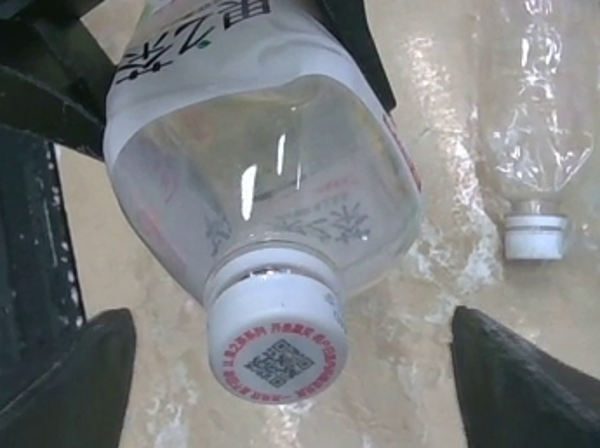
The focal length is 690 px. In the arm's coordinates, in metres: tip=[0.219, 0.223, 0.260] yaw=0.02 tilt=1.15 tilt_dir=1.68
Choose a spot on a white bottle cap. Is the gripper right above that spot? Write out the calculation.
White bottle cap: at (275, 323)
Where the gripper would land: (292, 325)
Gap right in the picture ≈ 0.000 m
Gap up in the picture ≈ -0.001 m
Picture right, in the arm's axes = (cos(yaw), sin(yaw)) = (cos(0.02), sin(0.02)) = (1.000, 0.020)
Picture up, in the arm's axes = (-sin(yaw), cos(yaw)) = (-0.020, 1.000)
Move = gap right · picture right + gap up · picture up = 0.000 · (1.000, 0.020) + (-0.001) · (-0.020, 1.000) = (0.000, -0.001) m
Goal = tip + move = (0.219, 0.223) + (0.000, -0.001) = (0.219, 0.222) m
Distance to move = √(0.000² + (-0.001)²) = 0.001 m
Lined up (within 0.02 m)? 0.001 < 0.02, so yes
